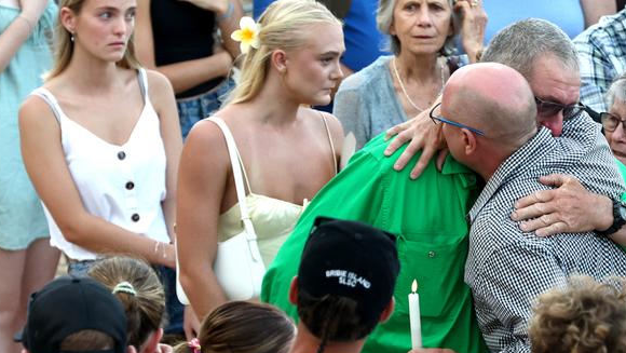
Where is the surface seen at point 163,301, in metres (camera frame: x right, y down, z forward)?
(-0.39, 0.33, 8.80)

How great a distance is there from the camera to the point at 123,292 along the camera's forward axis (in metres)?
8.43

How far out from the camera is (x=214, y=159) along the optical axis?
415 inches

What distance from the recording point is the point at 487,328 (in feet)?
29.3

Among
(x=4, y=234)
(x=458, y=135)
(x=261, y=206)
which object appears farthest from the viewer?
(x=4, y=234)

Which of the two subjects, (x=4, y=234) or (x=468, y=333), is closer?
(x=468, y=333)

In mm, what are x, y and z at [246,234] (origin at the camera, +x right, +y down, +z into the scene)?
(-208, 183, 10558)

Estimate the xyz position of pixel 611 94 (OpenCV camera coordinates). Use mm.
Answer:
(904, -249, 10159)

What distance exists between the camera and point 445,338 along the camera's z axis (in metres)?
9.08

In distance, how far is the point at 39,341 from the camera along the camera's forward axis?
6835 mm

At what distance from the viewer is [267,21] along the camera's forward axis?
429 inches

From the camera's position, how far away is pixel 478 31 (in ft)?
40.2

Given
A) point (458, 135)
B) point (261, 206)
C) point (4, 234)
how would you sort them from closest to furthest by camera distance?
point (458, 135) < point (261, 206) < point (4, 234)

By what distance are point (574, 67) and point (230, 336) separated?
4.88 ft

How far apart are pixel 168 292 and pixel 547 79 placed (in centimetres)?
437

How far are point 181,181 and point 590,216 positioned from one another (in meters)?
2.31

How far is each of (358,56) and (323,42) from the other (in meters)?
3.17

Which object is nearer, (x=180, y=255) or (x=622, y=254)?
(x=622, y=254)

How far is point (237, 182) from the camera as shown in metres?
10.5

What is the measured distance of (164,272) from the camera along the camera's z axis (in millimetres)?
12811

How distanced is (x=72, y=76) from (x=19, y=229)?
1252 mm

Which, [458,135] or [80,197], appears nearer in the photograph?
[458,135]

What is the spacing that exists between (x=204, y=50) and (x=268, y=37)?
325 centimetres
